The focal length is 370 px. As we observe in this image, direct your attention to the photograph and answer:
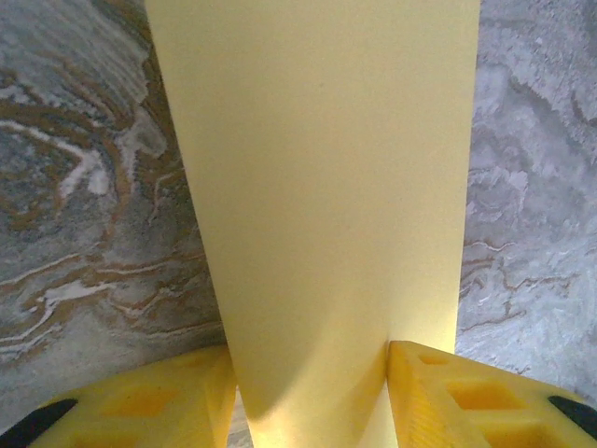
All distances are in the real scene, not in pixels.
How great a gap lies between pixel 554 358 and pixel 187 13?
0.24 metres

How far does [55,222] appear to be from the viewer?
6.5 cm

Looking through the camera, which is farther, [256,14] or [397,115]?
[397,115]

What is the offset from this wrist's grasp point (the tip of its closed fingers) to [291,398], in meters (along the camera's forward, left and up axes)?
(0.000, 0.004, -0.009)

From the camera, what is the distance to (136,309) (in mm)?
77

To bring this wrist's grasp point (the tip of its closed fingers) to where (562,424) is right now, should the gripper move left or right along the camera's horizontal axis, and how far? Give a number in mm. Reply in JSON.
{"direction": "right", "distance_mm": 38}

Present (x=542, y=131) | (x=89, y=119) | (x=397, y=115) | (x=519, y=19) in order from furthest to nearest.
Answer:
(x=542, y=131) > (x=519, y=19) > (x=397, y=115) > (x=89, y=119)

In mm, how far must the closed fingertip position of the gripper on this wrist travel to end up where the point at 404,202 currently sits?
48

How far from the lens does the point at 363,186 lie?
86 millimetres

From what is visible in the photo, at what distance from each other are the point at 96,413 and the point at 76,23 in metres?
0.06

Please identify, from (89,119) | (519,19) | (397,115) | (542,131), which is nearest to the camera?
(89,119)

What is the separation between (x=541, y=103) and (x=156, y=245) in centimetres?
13.6

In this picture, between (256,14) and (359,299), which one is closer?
(256,14)

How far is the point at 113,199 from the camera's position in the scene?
6.9 cm

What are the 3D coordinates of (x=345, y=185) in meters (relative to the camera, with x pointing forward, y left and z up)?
(0.083, -0.010, 0.009)

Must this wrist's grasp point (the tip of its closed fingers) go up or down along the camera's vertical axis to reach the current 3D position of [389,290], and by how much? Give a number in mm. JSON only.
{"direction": "up", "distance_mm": 17}

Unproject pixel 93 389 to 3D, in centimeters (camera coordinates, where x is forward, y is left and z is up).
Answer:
(6.8, 3.9, -3.1)

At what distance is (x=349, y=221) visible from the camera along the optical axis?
0.09m

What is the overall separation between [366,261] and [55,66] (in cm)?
7.4

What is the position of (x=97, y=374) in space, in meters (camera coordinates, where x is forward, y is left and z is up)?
(0.077, 0.044, -0.032)

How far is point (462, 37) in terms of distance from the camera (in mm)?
98

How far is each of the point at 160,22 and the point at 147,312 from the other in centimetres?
5.7

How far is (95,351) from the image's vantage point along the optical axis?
75 millimetres

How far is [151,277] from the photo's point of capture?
7.7 cm

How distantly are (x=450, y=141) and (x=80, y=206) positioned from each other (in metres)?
0.10

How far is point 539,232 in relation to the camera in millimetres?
155

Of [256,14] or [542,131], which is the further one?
[542,131]
